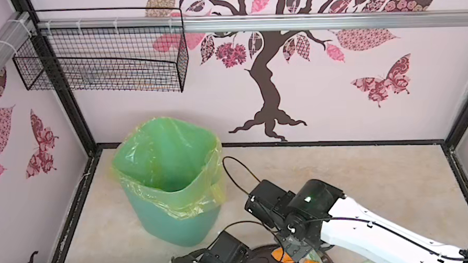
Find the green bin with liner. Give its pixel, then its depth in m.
(170, 172), 1.075 m
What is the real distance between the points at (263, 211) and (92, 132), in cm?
82.4
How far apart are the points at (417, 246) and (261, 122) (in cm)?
79.9
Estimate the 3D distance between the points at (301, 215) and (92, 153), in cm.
92.9
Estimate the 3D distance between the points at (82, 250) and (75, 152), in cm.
35.2
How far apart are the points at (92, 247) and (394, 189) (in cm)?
86.3
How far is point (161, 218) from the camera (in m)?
0.831
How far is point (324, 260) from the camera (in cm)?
86.2
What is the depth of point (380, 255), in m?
0.516
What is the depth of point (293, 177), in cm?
115.5
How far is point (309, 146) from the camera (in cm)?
124.1
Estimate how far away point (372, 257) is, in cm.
52.5
